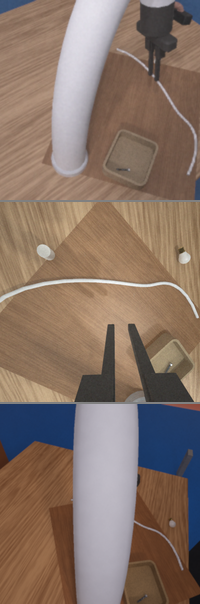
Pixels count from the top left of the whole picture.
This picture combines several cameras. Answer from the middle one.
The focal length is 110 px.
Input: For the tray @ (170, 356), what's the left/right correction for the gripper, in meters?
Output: 0.145 meters to the right
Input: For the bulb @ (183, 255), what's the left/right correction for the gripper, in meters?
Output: 0.142 meters to the right
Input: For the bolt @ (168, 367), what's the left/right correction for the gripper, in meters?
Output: 0.140 meters to the right
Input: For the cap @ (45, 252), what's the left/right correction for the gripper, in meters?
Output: 0.119 meters to the left
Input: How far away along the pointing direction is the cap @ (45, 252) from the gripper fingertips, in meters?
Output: 0.051 meters
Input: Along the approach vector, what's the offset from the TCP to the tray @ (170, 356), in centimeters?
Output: 11.7 centimeters
